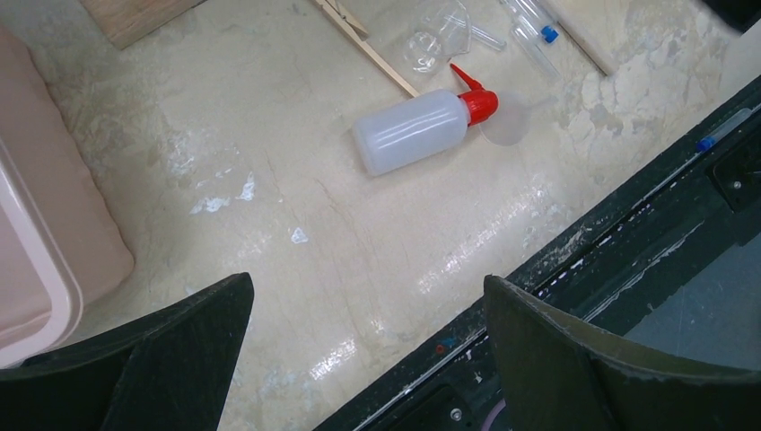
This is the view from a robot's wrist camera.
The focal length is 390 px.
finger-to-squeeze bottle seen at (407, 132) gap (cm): 24.5
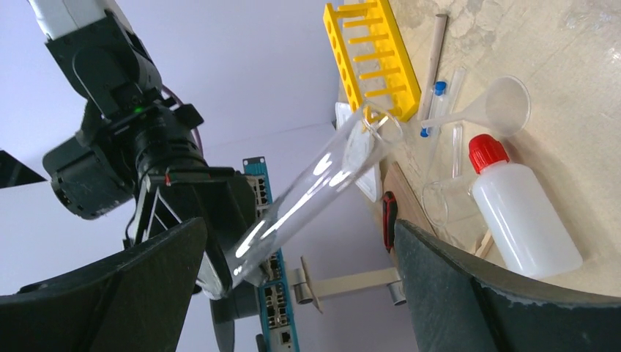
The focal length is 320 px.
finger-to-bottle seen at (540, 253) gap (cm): 24.8
